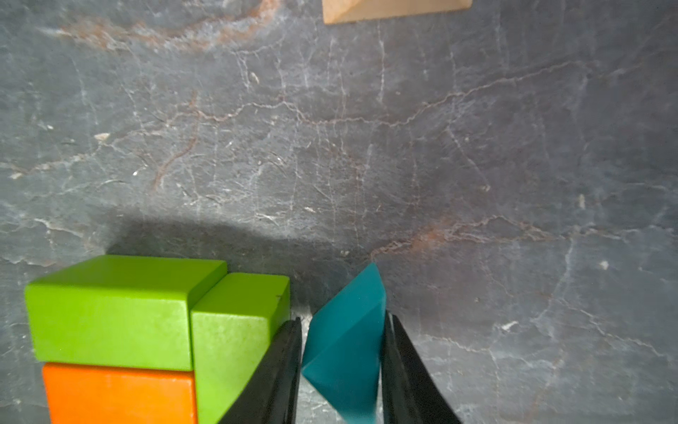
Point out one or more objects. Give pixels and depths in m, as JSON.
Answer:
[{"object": "teal triangular prism", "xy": [345, 352], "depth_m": 0.087}, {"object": "orange cuboid", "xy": [117, 394], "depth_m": 0.093}]

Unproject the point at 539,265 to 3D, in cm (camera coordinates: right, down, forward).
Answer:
(9.5, 2.6, 11.0)

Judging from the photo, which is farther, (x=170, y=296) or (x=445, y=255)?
(x=445, y=255)

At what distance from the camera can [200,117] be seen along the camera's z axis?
106 millimetres

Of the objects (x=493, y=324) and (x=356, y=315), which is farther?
(x=493, y=324)

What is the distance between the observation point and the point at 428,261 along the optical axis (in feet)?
0.367

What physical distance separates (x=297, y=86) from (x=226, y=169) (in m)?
0.047

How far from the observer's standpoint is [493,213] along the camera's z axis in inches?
4.24

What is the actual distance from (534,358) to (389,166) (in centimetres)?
11.4

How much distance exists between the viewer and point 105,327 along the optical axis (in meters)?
0.088

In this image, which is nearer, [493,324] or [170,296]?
[170,296]

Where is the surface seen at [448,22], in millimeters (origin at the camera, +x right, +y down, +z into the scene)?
(47, -70, 97)

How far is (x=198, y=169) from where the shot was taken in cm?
10.9

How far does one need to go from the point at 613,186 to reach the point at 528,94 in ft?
0.178

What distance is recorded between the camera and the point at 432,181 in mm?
107

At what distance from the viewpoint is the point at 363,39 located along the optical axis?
99 mm

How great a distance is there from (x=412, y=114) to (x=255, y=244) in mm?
90

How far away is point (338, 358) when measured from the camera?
0.087 meters
